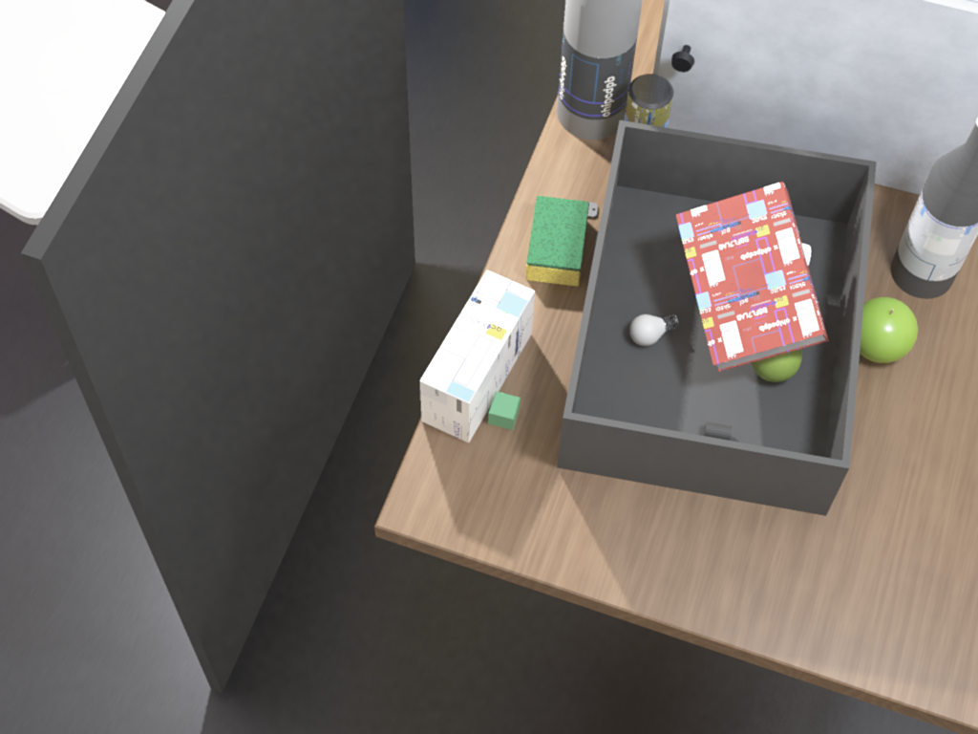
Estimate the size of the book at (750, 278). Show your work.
True size: about 18.4 cm
Opposite edges: (728, 198), (771, 356)
Size in the image = sqrt((771 - 728)^2 + (356 - 198)^2) = 164 px
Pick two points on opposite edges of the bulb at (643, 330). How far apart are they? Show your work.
True size: about 4.8 cm
Opposite edges: (629, 330), (669, 330)
Size in the image = 669 - 629 = 40 px
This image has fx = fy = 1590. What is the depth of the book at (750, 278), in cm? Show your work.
Distance from the camera = focal length * true size / size in the image = 1590 * 18.4 / 164 = 178.4 cm
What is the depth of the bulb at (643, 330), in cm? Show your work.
Distance from the camera = focal length * true size / size in the image = 1590 * 4.8 / 40 = 190.8 cm
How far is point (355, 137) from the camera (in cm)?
229.5
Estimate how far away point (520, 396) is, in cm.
181.1
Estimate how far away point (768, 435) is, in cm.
178.8
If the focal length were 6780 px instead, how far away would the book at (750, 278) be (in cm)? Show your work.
Distance from the camera = focal length * true size / size in the image = 6780 * 18.4 / 164 = 760.7 cm
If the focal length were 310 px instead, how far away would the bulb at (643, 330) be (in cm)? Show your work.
Distance from the camera = focal length * true size / size in the image = 310 * 4.8 / 40 = 37.2 cm
